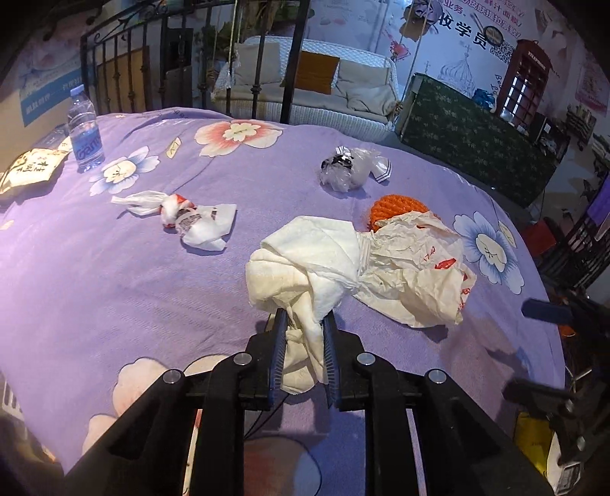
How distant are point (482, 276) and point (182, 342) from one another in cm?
33.6

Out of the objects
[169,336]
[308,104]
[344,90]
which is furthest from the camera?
[344,90]

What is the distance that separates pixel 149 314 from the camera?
153mm

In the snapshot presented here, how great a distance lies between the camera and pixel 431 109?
1.545 meters

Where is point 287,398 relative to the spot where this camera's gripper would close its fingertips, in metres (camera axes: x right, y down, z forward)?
(-0.012, 0.061, 0.006)

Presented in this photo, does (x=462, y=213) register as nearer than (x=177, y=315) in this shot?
No

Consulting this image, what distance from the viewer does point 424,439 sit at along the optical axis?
49 millimetres

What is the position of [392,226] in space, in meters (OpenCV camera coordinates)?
(0.082, -0.029, 0.213)

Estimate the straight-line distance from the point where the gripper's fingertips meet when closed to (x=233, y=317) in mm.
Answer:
70

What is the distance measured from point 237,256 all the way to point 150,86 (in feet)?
3.612

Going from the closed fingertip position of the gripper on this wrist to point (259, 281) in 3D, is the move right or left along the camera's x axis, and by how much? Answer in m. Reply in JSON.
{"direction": "left", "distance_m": 0.024}

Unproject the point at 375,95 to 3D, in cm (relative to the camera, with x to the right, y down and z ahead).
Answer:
(42.2, -98.5, 114.4)

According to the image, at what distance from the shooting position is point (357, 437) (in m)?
0.122

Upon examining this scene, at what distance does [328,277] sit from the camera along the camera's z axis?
109 mm

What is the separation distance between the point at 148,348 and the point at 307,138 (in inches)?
14.17

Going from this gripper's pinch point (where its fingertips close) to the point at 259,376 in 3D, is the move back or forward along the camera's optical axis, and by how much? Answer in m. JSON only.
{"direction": "back", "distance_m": 0.059}

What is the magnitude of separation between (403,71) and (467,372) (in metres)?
2.563

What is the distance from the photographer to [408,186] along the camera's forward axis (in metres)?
0.330

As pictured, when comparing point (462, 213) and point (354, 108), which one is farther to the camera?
point (354, 108)

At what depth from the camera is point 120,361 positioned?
121mm

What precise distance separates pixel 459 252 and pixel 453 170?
2.147m

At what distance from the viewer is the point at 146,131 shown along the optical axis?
362 millimetres

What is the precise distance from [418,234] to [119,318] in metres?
0.278

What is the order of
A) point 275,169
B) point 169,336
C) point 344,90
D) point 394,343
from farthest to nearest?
point 344,90 → point 275,169 → point 394,343 → point 169,336

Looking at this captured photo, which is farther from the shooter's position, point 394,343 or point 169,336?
point 394,343

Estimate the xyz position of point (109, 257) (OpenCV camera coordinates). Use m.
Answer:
(-0.201, 0.001, 0.177)

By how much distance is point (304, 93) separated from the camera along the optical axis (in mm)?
1254
